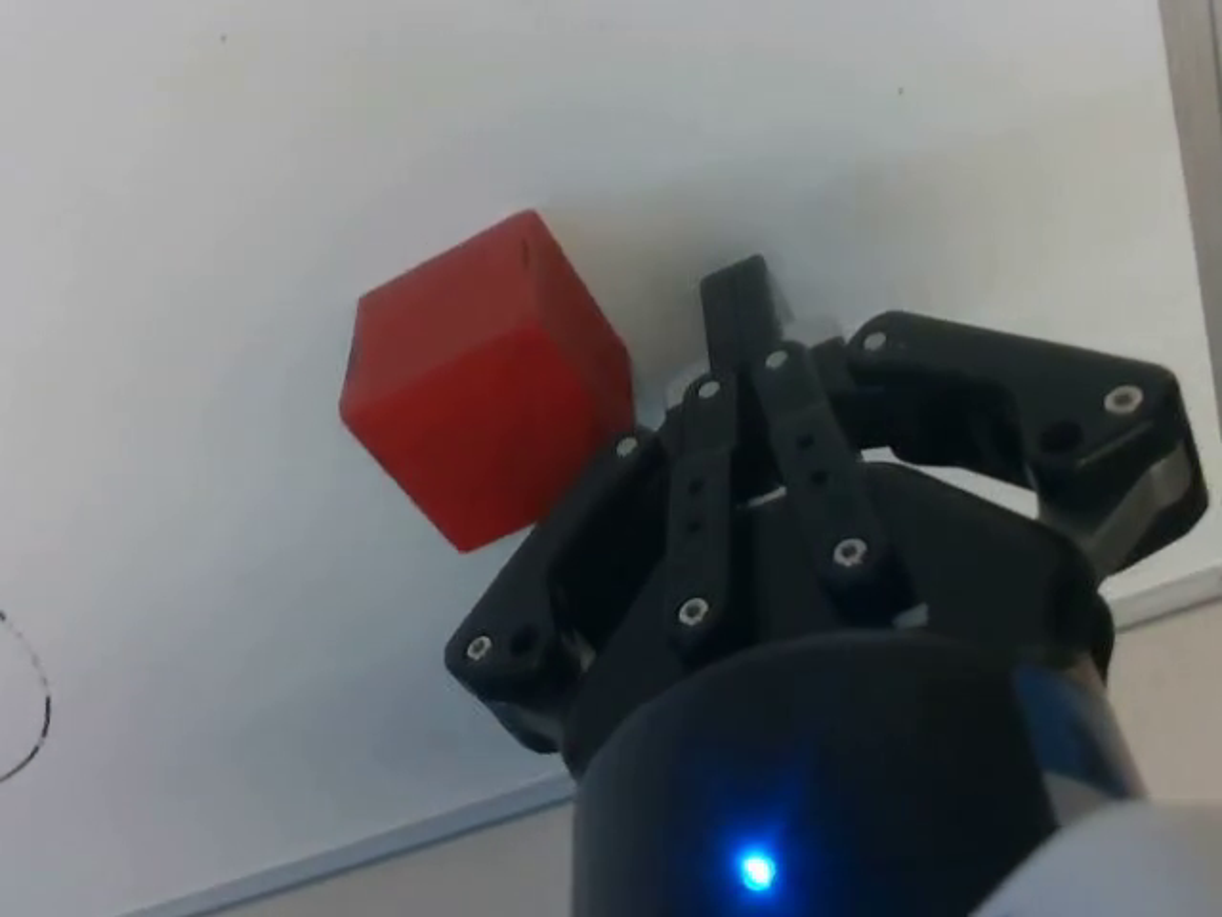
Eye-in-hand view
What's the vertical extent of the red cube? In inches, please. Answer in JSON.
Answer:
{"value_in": 2.0}
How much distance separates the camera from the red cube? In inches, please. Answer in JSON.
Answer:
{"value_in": 9.5}
